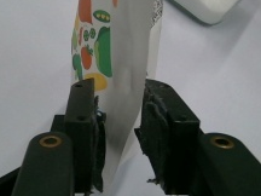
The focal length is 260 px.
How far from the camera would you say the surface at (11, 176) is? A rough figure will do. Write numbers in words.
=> Sixty-five millimetres.
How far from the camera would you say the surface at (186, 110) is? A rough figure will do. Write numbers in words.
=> Eighty-four millimetres.
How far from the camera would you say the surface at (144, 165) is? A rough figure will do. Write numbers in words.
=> One hundred sixty-one millimetres.
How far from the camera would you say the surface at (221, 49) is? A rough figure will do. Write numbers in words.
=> Two hundred forty-two millimetres.
